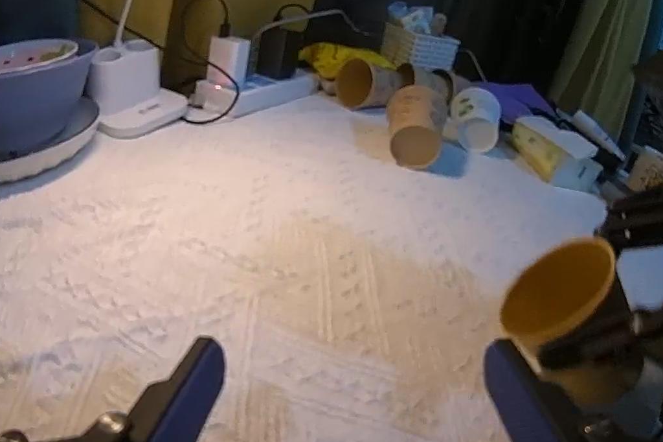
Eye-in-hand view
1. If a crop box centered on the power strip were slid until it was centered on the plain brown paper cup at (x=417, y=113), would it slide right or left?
right
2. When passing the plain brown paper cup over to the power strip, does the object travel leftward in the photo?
yes
